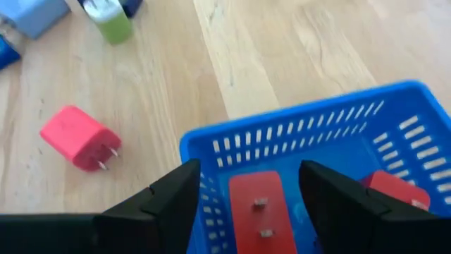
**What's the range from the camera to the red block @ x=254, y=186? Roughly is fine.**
12 centimeters

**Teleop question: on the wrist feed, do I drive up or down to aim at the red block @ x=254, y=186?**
down

